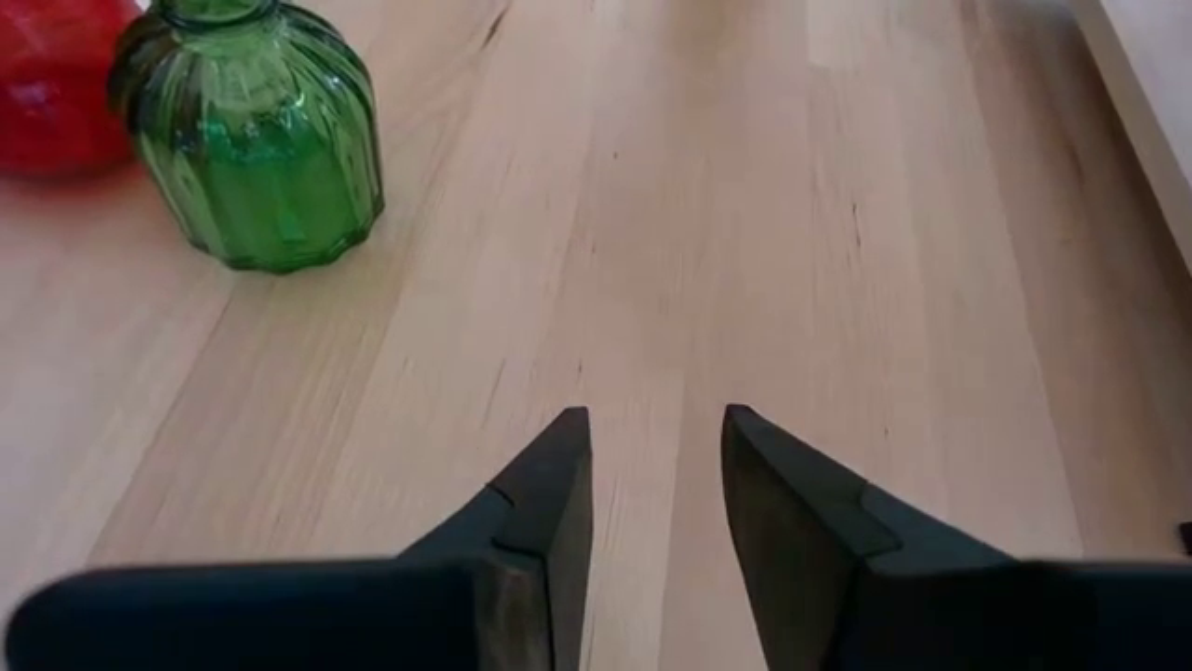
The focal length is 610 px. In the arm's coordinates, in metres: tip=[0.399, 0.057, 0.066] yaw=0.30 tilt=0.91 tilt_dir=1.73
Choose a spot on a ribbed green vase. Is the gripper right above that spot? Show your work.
Ribbed green vase: at (254, 140)
Going straight down, the gripper lands at: (586, 532)
Gap right in the picture ≈ -0.095 m
Gap up in the picture ≈ 0.080 m
Picture right, in the arm's axes = (cos(yaw), sin(yaw)) = (cos(0.30), sin(0.30)) = (0.955, 0.296)
Picture up, in the arm's axes = (-sin(yaw), cos(yaw)) = (-0.296, 0.955)
Move = gap right × picture right + gap up × picture up = -0.095 × (0.955, 0.296) + 0.080 × (-0.296, 0.955) = (-0.114, 0.048) m
Target = tip + move = (0.399, 0.057) + (-0.114, 0.048) = (0.285, 0.105) m
Distance to move = √((-0.114)² + 0.048²) = 0.124 m
Lined up (within 0.02 m)? 0.124 ≥ 0.02, so no
